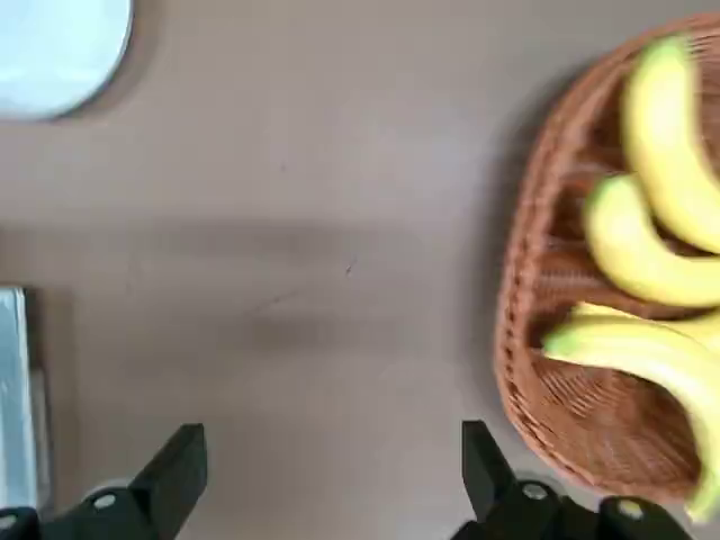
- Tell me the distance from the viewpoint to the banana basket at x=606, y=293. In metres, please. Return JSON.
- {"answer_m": 0.329}
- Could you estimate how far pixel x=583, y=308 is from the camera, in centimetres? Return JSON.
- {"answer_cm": 31.1}
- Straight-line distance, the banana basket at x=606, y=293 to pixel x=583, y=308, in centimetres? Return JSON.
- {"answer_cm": 3.4}
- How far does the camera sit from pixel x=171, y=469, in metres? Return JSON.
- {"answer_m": 0.115}
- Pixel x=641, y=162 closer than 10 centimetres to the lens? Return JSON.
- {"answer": false}
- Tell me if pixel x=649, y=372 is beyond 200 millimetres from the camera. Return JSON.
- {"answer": true}
